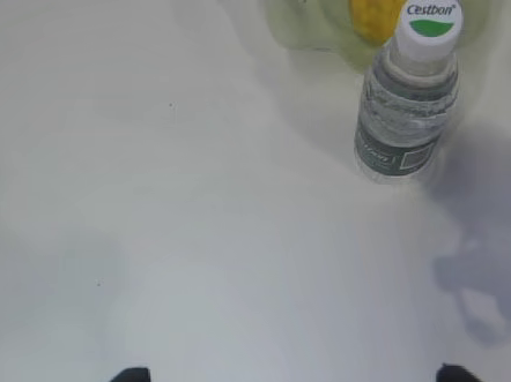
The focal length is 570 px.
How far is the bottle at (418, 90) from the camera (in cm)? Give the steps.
Physical size ~ 5.6 cm
Edges: (364, 80), (454, 98)
Size in the image = sqrt((454 - 364)**2 + (98 - 80)**2) = 92 px
Distance from the camera = focal length * physical size / size in the image = 570 * 5.6 / 92 = 34.7 cm
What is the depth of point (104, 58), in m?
0.50
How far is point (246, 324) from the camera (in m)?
0.44
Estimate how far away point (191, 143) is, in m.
0.48
